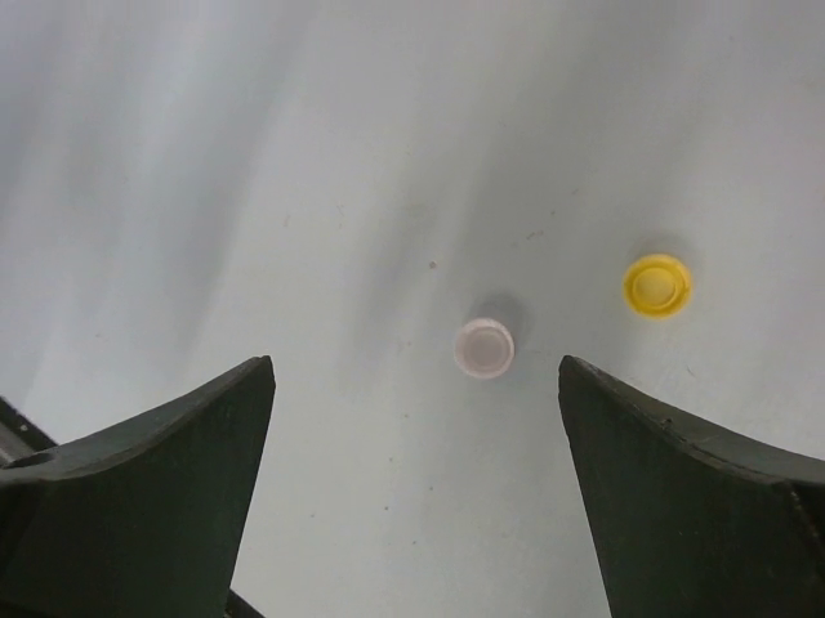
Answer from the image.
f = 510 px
Seen from the camera, to align the gripper with the round yellow cap at pixel column 658, row 280, should I move the round yellow cap at pixel column 658, row 280 right or left?
1. right
2. left
2
If a robot mixed up left and right and fetched what it thought was the left one of the round yellow cap at pixel column 658, row 280 and the white cap at pixel column 485, row 348 in this image, which would it bring, the white cap at pixel column 485, row 348 or the round yellow cap at pixel column 658, row 280?
1. the white cap
2. the round yellow cap
2
